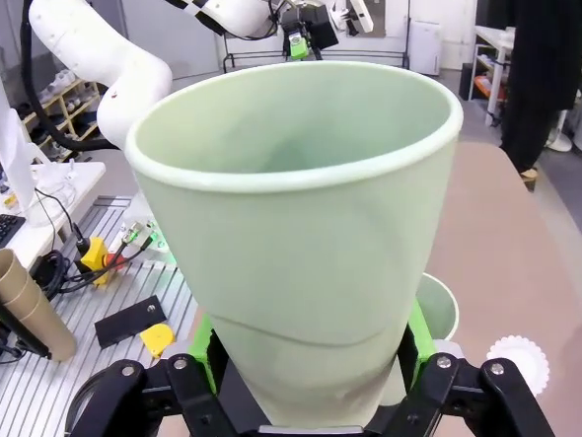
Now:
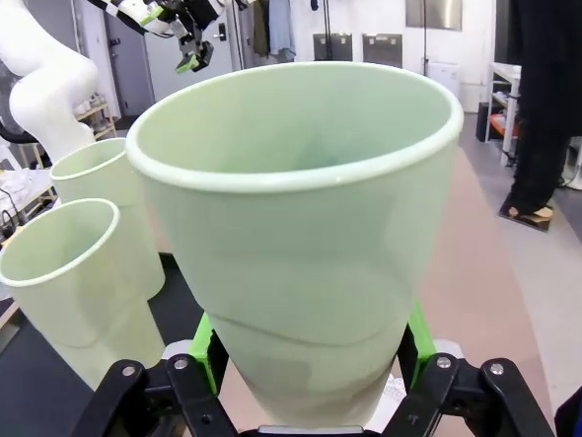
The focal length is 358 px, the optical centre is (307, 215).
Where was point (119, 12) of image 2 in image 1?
[200, 13]
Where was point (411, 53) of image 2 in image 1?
[394, 12]
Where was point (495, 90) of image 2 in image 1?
[480, 53]
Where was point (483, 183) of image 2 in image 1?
[471, 144]
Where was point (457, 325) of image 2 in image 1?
[542, 302]
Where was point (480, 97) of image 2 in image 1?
[461, 54]
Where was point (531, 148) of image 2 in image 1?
[520, 117]
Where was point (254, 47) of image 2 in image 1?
hidden
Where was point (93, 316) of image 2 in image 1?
hidden
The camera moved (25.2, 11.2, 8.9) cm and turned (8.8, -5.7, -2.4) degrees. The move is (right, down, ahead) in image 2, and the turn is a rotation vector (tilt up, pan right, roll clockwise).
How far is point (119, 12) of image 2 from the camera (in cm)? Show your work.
In image 1: (200, 13)
Lens distortion: too large to triangulate
Estimated depth: about 57.4 cm
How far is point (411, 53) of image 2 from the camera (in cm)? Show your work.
In image 1: (394, 12)
Lens distortion: too large to triangulate
Estimated depth: about 337.6 cm
